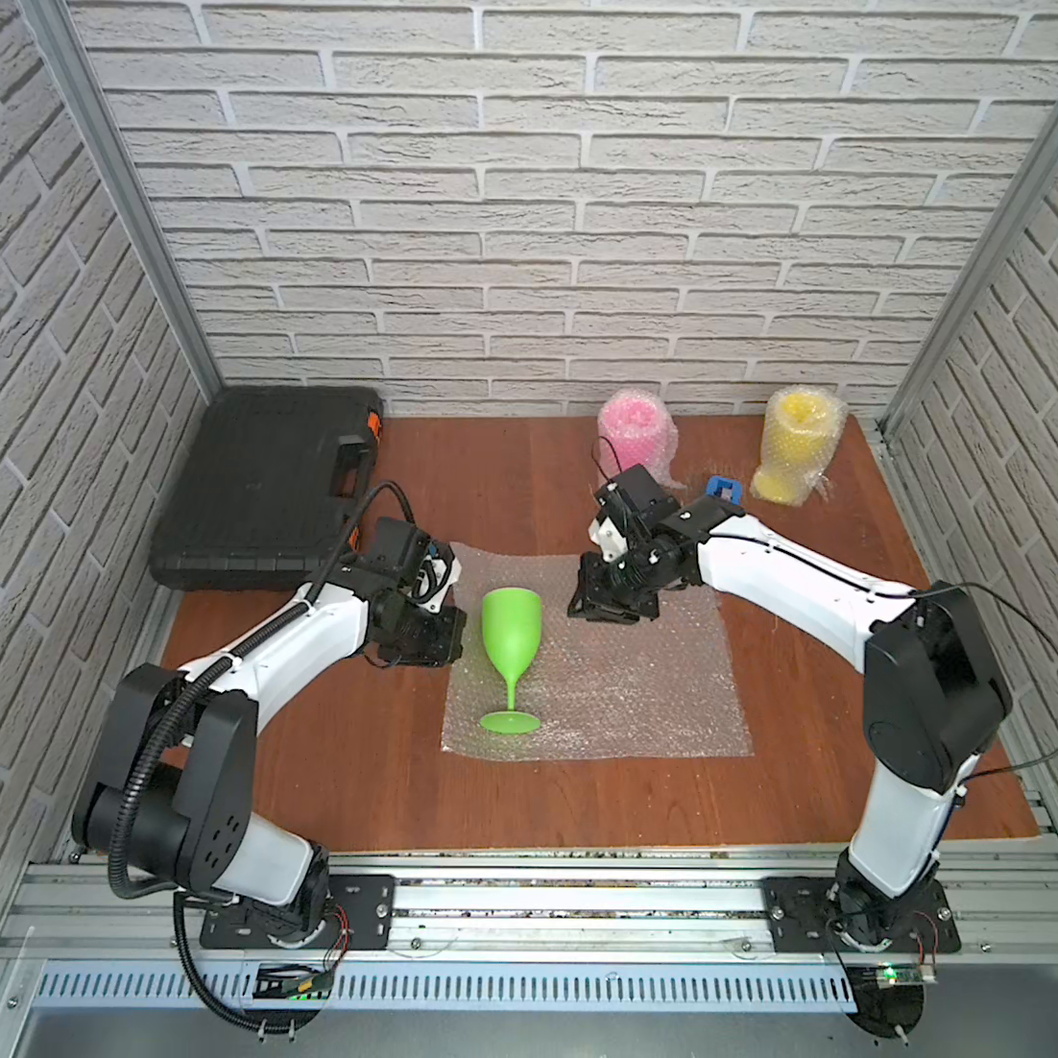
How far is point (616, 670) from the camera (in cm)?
93.2
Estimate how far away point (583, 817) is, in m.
0.823
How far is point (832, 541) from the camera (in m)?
1.077
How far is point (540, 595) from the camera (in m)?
0.928
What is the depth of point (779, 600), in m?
0.580
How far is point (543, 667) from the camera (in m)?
0.939
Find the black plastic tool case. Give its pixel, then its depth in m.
(265, 492), 1.030 m
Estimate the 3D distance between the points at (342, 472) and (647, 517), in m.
0.570
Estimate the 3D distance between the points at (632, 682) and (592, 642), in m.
0.074
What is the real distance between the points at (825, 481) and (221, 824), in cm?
95.4
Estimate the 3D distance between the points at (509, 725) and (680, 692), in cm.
23.1
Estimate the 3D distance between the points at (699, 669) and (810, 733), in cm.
15.6
